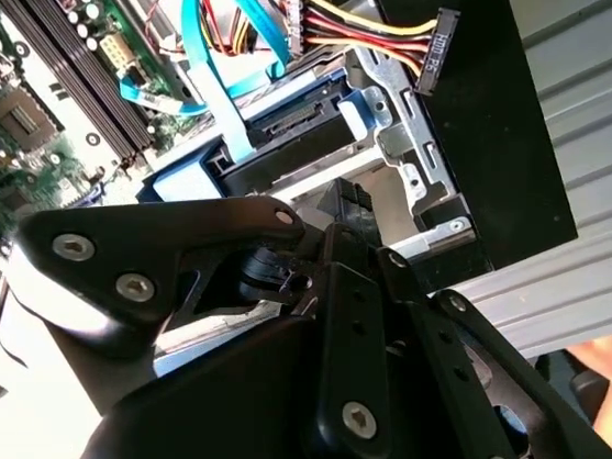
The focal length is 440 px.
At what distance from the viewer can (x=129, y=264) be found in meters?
0.078

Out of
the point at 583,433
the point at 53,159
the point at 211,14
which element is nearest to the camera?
the point at 583,433

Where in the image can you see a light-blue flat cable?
(218,88)

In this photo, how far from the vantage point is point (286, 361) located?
0.254 ft

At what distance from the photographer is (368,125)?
0.564 ft

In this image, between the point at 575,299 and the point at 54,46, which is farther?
the point at 575,299

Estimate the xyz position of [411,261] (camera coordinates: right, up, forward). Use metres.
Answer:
(0.046, -0.014, 0.187)

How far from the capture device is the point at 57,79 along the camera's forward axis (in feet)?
1.037

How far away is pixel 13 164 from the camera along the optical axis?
362 mm

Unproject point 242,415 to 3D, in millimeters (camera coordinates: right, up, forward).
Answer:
(-9, -28, 64)

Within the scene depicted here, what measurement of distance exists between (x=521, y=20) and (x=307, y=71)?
0.642ft

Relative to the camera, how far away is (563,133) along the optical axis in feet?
1.061

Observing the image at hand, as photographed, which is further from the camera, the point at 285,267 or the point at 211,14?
the point at 211,14

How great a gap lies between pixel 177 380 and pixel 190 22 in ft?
0.405

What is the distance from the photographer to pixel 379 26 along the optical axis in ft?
0.441

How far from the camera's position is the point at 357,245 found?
0.124 metres

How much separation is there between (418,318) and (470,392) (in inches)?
0.82

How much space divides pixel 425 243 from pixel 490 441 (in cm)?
12.1
